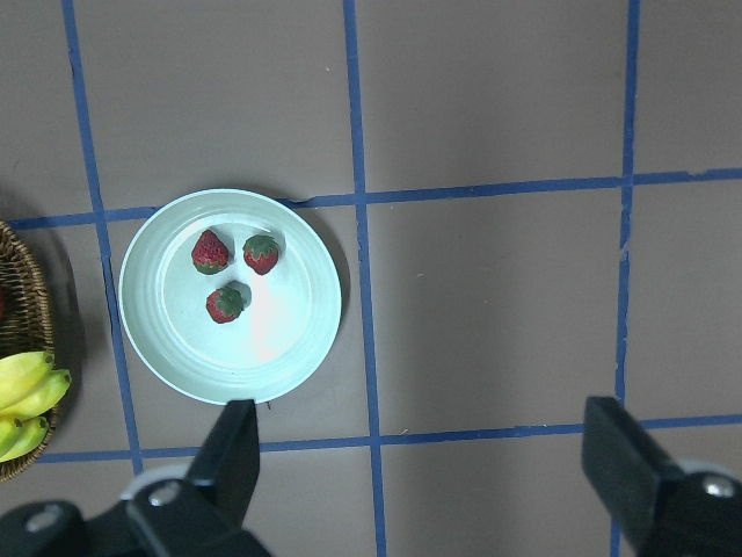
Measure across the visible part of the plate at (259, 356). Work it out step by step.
True size ~ 19.7 cm
Opposite edges: (119, 296), (340, 296)
Size in the image = 340 - 119 = 221 px
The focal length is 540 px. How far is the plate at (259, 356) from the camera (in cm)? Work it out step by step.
Distance from the camera = focal length * true size / size in the image = 540 * 19.7 / 221 = 48.1 cm
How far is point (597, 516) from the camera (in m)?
0.548
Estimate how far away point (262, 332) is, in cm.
50.8
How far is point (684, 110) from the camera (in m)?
0.472
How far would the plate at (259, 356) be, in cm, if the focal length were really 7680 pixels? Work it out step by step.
Distance from the camera = focal length * true size / size in the image = 7680 * 19.7 / 221 = 684.6 cm
